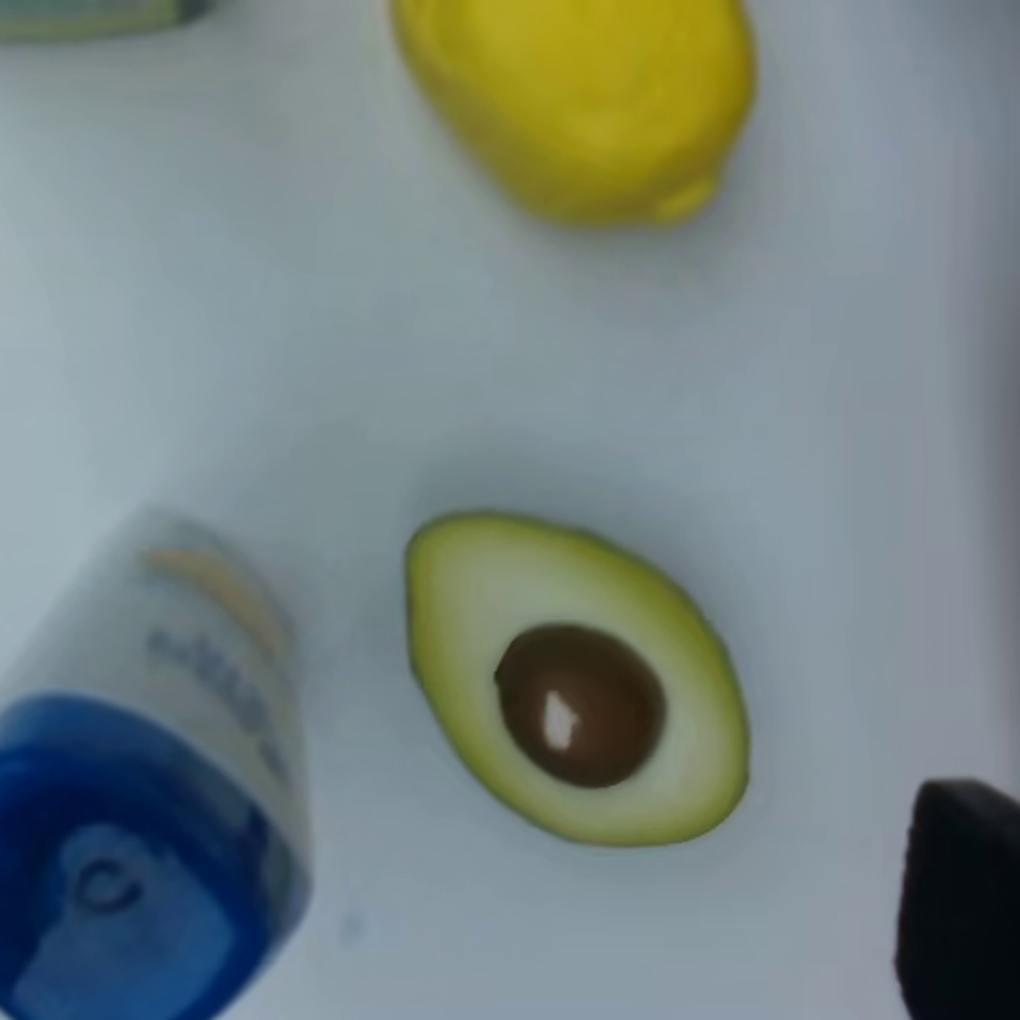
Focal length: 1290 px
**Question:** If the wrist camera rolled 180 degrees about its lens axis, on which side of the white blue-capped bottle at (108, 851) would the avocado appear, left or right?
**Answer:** left

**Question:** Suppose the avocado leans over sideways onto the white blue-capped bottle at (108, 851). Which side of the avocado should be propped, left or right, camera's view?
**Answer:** left

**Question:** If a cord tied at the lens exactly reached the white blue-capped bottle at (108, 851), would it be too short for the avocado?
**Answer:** yes

